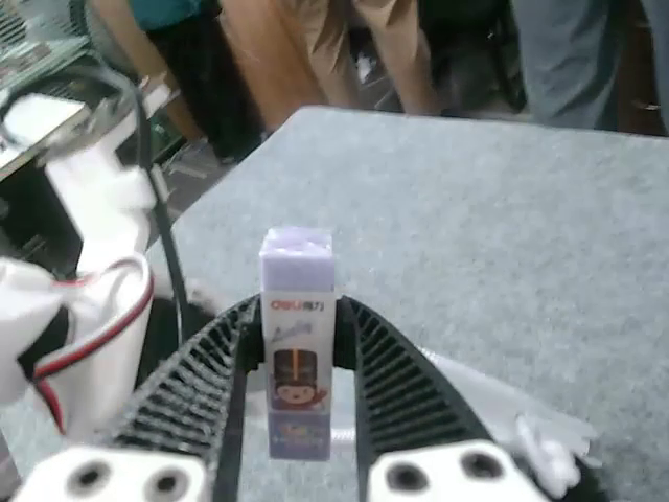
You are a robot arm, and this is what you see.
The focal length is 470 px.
Which is farther away in this picture, the purple eraser seen at 296,355 or pixel 260,474? -> pixel 260,474
Depth estimate for pixel 346,254, please. I need it in inches. -> 19.5 in
What depth would a depth sensor at the camera report for pixel 549,354 in inches? -> 13.4 in
From where the camera stands, is pixel 299,150 or pixel 328,360 closer? -> pixel 328,360
How far is pixel 391,208 from me, looking through this camera in inches? -> 20.4 in
